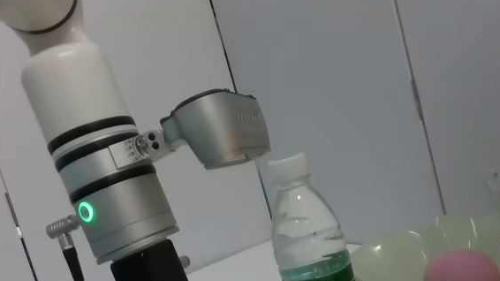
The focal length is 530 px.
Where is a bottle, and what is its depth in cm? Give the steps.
Pixel: (312, 254)
Edges: (280, 273), (349, 254)
Apparent size = sqrt((349 - 280)^2 + (273 - 254)^2) = 72 px
Real size ≈ 5.8 cm
Depth = focal length * real size / apparent size = 530 * 5.8 / 72 = 42.7 cm
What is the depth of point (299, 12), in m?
0.752
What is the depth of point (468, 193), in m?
0.597
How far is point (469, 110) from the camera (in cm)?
56.6
